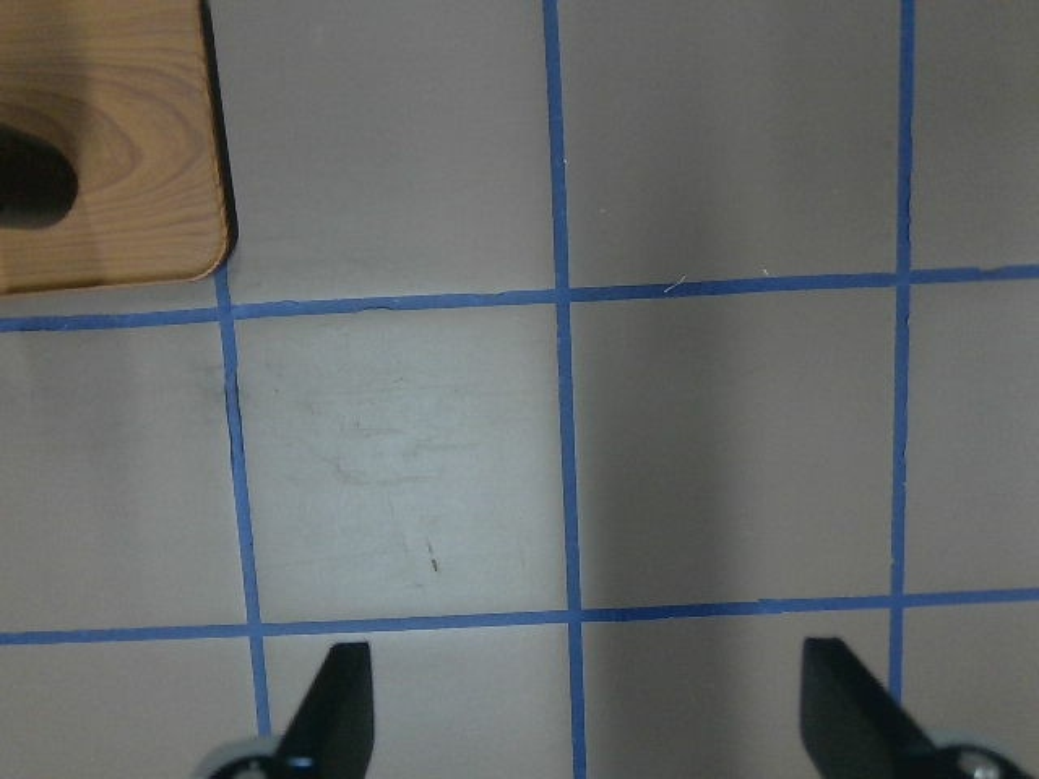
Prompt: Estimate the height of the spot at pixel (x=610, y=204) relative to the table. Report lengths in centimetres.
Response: 0.0

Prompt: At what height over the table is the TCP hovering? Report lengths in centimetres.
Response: 38.7

